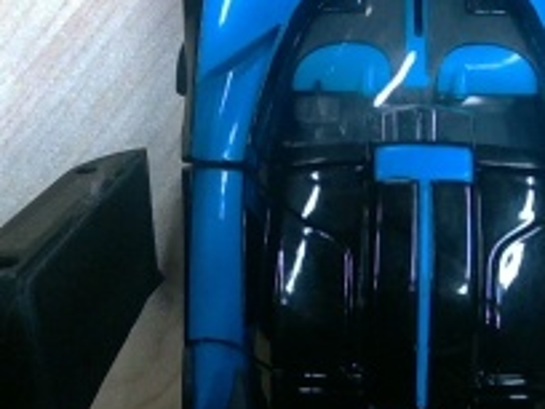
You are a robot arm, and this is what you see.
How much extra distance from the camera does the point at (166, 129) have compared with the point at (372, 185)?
44 mm.
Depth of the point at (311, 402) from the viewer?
67 mm.
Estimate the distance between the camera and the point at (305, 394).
67 mm.
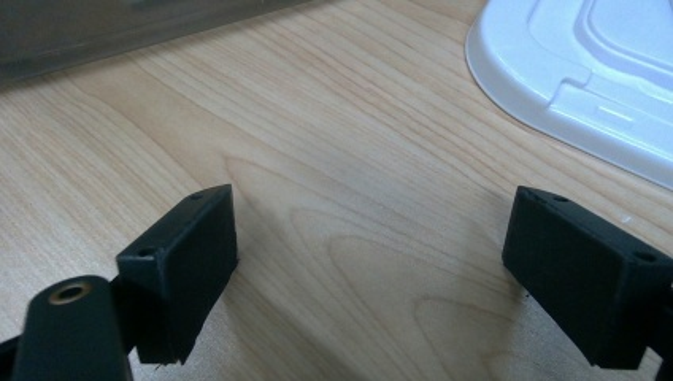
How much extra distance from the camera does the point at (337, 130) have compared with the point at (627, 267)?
65 mm.
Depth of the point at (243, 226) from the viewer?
106 mm.
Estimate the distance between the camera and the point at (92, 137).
123 mm.
